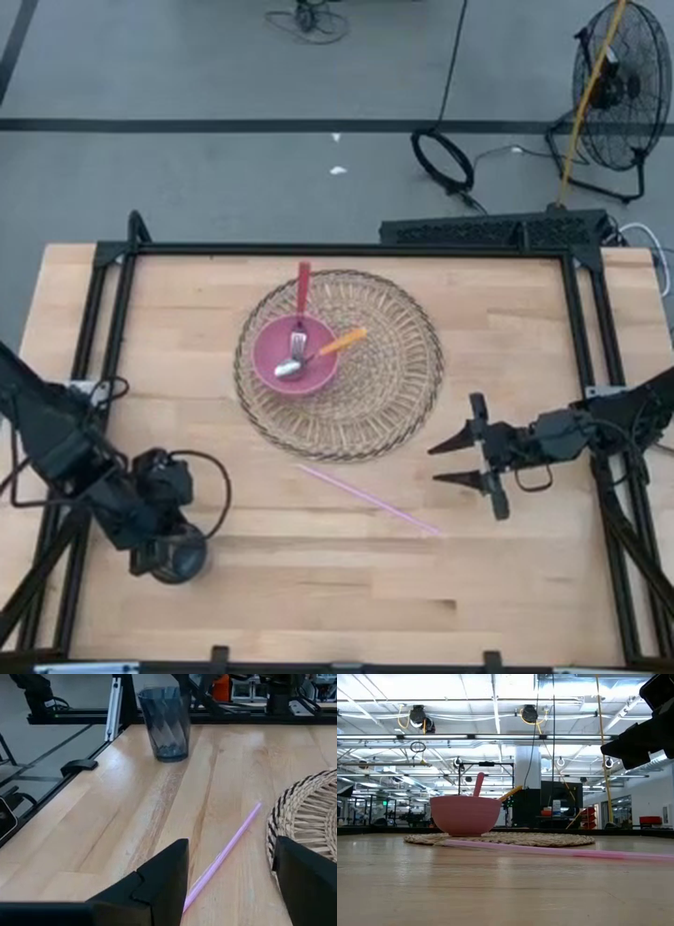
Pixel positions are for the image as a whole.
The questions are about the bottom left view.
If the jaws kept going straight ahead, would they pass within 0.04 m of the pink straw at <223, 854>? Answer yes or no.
no
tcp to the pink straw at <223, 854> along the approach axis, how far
approximately 15.1 cm
